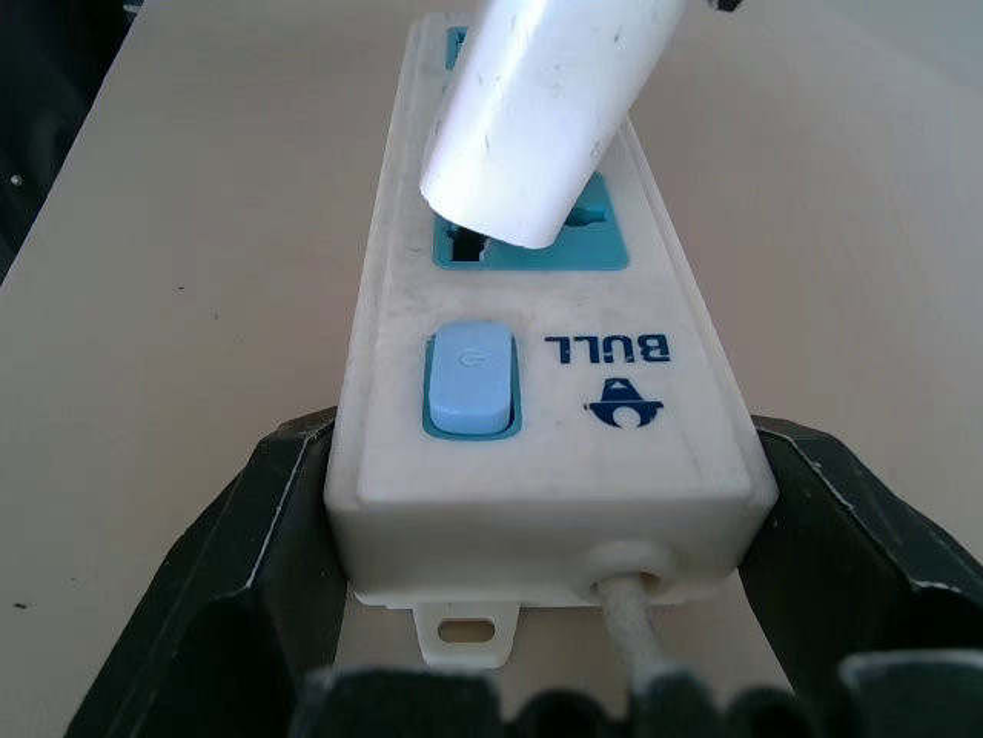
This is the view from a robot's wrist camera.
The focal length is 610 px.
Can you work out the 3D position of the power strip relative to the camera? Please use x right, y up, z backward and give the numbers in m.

(0.017, -0.011, -0.073)

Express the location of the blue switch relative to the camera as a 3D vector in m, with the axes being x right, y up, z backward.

(-0.002, -0.003, -0.075)

